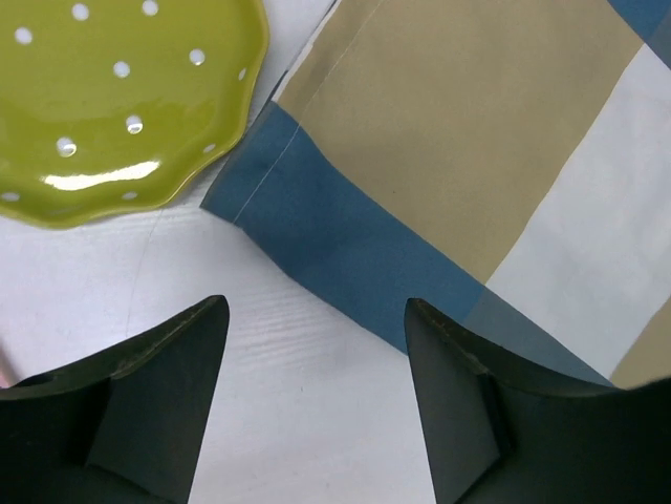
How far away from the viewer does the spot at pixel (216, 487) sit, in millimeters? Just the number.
257
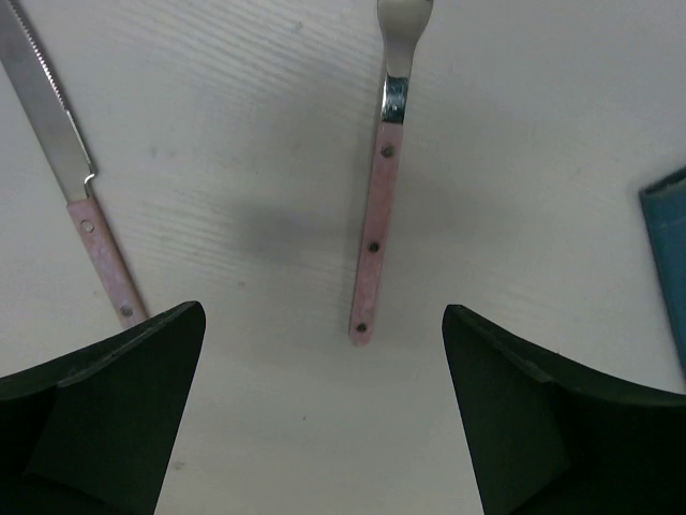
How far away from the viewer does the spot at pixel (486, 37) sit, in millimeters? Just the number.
182
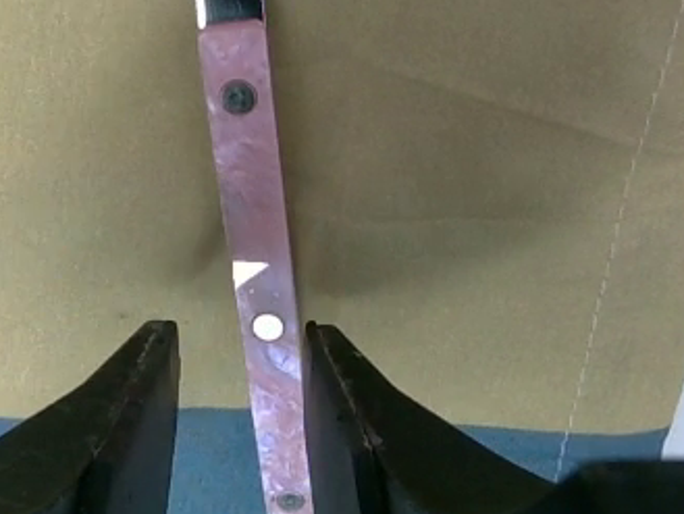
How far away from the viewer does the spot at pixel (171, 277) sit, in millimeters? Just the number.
156
